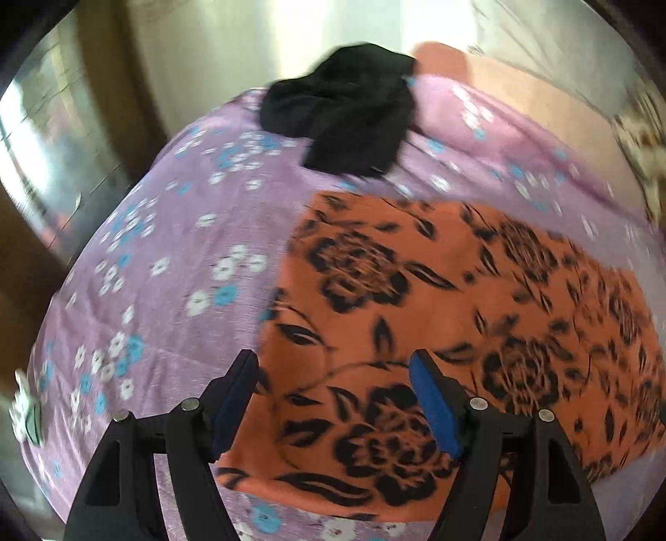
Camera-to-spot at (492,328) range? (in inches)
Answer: 6.4 inches
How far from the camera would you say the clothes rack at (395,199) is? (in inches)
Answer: Not in the image
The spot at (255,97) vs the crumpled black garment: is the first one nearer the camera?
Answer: No
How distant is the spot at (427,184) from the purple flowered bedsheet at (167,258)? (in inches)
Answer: 13.1 inches
